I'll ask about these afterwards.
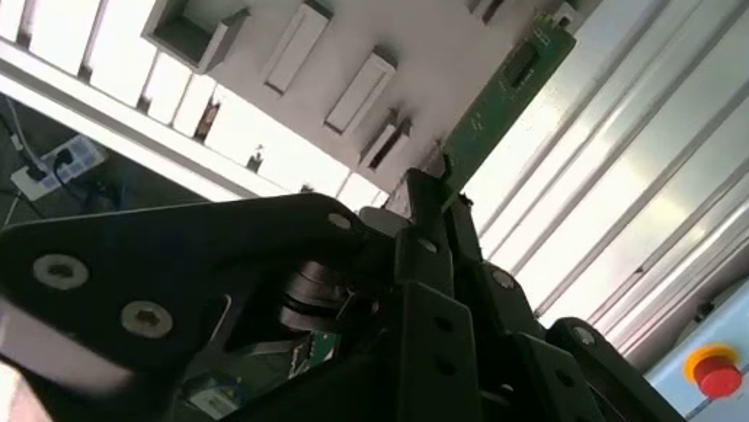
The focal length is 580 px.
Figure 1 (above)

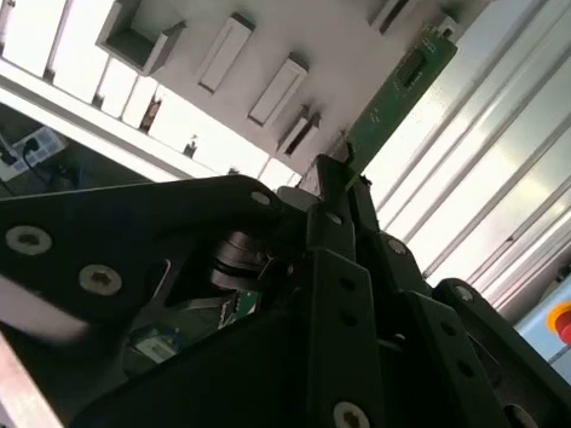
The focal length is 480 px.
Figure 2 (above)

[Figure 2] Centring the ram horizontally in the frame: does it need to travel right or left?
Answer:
left
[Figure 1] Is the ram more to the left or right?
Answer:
right
